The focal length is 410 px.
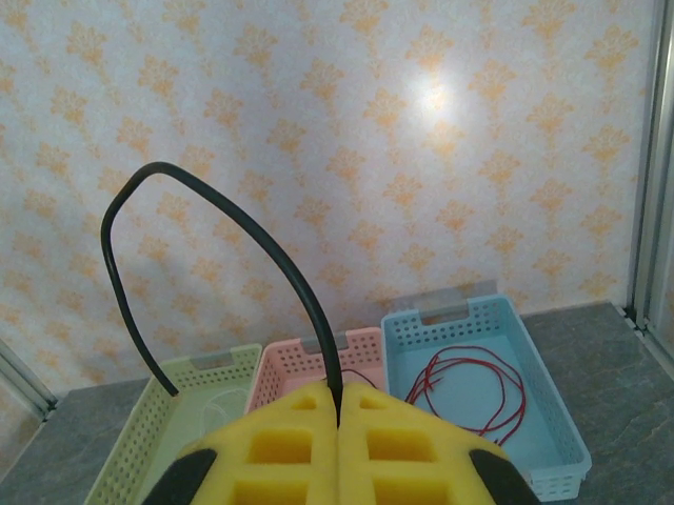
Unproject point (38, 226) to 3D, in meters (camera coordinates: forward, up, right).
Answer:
(0.686, 0.038, -0.510)

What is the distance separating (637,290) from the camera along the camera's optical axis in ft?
2.18

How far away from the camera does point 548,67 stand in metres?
0.52

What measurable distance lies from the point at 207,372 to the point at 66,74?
524 millimetres

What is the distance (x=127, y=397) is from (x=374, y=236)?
60.4 cm

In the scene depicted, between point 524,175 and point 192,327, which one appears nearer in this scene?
point 524,175

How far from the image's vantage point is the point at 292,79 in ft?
1.79

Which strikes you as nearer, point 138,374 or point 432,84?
point 432,84

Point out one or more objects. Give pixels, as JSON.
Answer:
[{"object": "black cable", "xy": [250, 226]}]

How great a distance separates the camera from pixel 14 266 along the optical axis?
73.2 cm

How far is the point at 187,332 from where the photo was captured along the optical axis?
0.80 m

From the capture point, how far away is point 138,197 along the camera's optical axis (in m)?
0.65

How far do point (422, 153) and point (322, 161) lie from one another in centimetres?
14.5

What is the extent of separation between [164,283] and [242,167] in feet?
0.91

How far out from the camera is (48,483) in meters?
0.70

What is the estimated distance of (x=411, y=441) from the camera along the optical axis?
7.2 cm

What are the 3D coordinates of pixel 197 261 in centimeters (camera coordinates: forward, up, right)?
(70.8, -2.1, -24.8)

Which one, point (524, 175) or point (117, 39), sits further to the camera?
point (524, 175)
